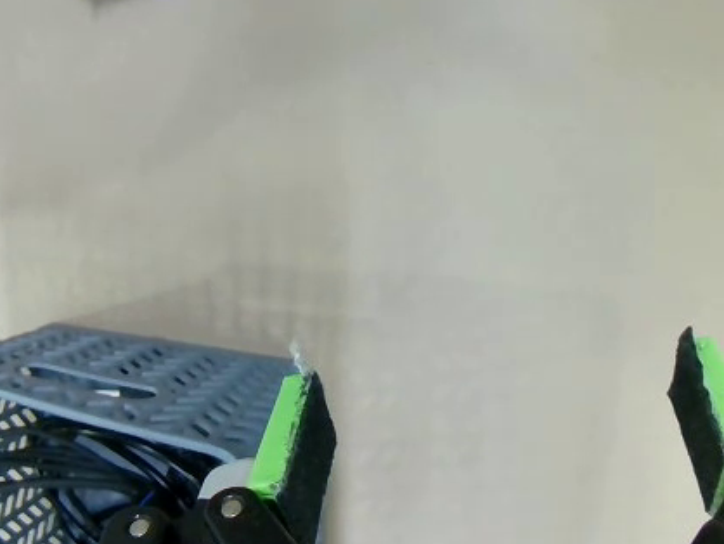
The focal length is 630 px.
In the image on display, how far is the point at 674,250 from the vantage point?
29.6 cm

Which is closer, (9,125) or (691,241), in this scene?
(691,241)

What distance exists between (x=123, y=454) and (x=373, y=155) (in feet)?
0.719

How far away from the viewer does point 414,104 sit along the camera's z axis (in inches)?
12.18

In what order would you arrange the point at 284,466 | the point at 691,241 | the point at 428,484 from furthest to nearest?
the point at 428,484, the point at 691,241, the point at 284,466

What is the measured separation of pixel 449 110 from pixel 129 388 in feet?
0.687

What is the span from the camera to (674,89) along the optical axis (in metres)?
0.281

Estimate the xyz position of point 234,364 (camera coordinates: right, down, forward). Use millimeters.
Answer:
(-69, 51, 336)

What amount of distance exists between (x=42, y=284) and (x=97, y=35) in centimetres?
16.3

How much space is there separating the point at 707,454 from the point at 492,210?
219 mm

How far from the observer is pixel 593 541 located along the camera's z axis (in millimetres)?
336

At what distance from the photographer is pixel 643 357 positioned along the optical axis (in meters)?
0.310

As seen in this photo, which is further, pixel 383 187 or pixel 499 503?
pixel 499 503

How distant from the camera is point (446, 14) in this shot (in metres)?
0.297

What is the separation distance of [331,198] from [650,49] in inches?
7.20

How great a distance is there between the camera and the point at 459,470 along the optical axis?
343mm

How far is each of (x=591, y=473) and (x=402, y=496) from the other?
0.360 ft

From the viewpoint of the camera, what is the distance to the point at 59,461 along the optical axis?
0.321 metres

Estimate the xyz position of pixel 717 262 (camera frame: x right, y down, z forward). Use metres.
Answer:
(0.186, -0.003, 0.293)

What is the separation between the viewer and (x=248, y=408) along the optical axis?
0.911 ft

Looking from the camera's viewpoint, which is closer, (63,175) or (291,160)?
(291,160)

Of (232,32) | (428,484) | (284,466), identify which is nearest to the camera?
(284,466)

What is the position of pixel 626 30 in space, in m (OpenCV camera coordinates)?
(0.132, -0.121, 0.280)
